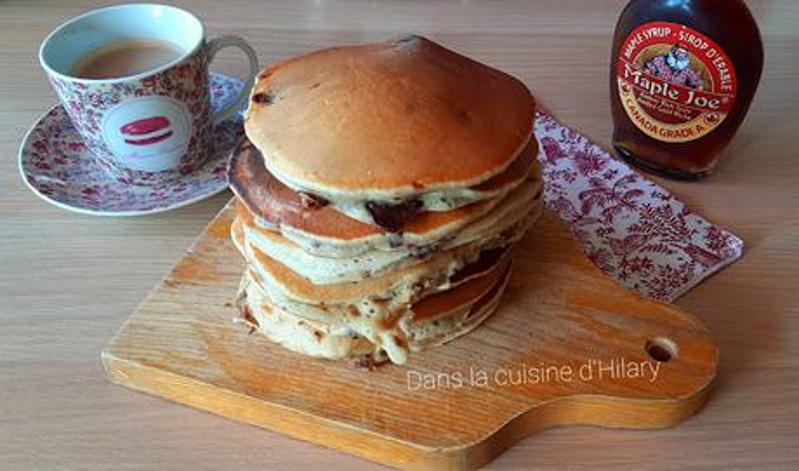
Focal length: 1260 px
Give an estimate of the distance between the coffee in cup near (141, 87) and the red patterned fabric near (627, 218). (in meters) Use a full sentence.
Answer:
The segment joining the coffee in cup near (141, 87) and the red patterned fabric near (627, 218) has a length of 0.266 meters.
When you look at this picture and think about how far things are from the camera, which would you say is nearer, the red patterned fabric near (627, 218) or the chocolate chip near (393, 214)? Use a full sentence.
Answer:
Depth-wise, of the red patterned fabric near (627, 218) and the chocolate chip near (393, 214), the nearer is the chocolate chip.
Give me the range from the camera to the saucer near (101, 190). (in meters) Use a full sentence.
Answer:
From where the picture was taken, the saucer near (101, 190) is about 0.686 meters away.
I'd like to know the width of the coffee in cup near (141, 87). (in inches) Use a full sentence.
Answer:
The coffee in cup near (141, 87) is approximately 3.6 inches in width.
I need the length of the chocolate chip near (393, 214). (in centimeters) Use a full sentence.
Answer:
Measured along its longest side, the chocolate chip near (393, 214) is about 2.2 centimeters.
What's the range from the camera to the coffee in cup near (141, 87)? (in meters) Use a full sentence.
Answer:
The distance between the lens and the coffee in cup near (141, 87) is 0.647 meters.
